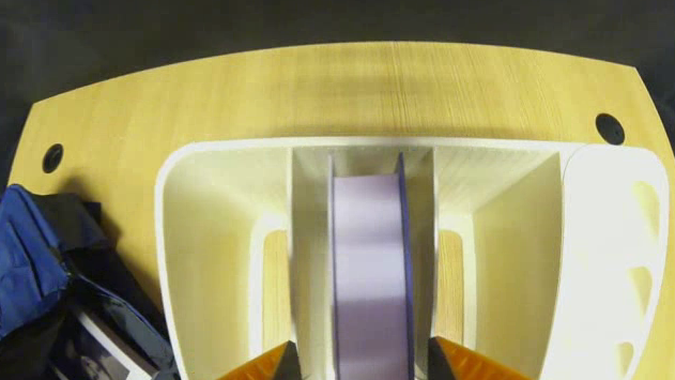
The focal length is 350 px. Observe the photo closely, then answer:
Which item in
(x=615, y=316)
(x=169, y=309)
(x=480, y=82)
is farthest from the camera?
(x=480, y=82)

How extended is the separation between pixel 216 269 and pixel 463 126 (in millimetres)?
311

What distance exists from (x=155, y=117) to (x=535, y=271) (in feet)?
1.563

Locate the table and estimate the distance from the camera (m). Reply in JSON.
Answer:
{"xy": [349, 87], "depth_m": 0.397}

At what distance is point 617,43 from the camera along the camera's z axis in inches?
11.59

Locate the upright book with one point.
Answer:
(371, 312)

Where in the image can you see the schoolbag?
(16, 278)

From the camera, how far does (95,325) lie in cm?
29.7

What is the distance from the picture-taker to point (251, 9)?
12.18 inches

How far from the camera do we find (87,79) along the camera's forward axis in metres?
0.425

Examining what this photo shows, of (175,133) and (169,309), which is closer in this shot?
(169,309)

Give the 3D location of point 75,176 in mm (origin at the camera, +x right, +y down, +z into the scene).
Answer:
(-401, -29, 414)

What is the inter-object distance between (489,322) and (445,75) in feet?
1.052

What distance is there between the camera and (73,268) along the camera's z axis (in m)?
0.276

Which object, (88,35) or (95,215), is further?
(95,215)

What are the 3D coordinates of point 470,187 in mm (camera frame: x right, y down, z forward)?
(98, -2, 243)

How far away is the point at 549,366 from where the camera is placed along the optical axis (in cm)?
15.4

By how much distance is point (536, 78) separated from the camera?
0.377 meters

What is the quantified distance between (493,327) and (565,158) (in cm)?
18.1

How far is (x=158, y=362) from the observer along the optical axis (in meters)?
0.297
